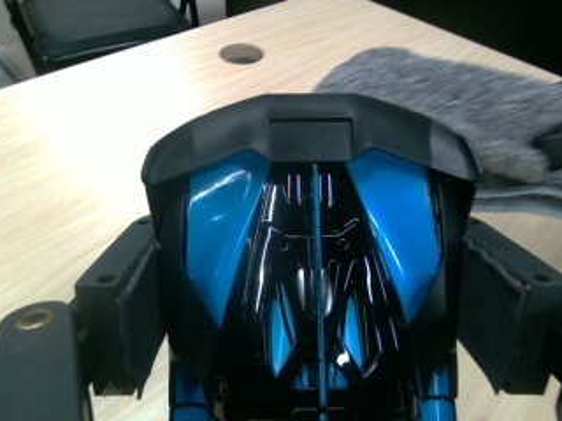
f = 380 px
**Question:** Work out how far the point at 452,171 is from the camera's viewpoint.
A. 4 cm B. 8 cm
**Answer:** B

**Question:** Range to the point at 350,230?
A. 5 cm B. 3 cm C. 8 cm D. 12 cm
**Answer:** C

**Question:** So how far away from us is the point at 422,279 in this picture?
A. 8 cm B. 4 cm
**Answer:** A

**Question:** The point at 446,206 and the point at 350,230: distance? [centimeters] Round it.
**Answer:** 2 cm

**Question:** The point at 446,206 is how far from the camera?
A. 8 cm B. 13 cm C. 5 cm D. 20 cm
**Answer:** A

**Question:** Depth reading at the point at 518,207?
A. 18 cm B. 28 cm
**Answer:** A

